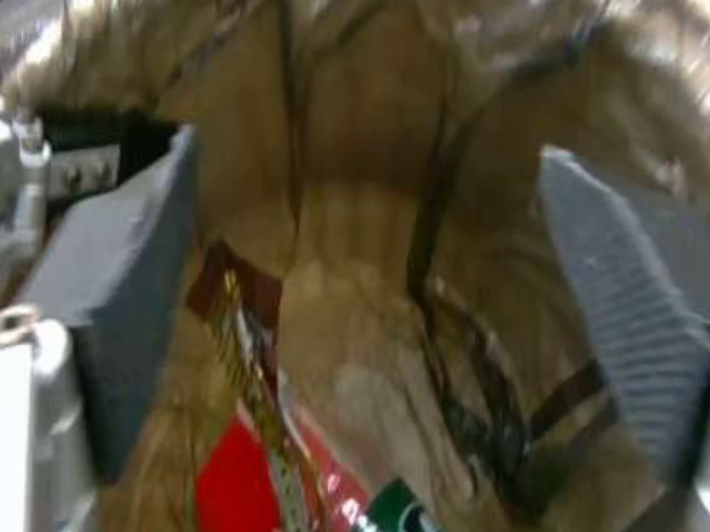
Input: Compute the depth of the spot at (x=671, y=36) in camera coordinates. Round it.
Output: around 6 inches
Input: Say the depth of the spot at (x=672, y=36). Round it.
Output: around 6 inches
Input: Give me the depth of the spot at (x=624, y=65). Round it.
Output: around 6 inches
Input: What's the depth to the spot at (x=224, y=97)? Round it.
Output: around 8 inches
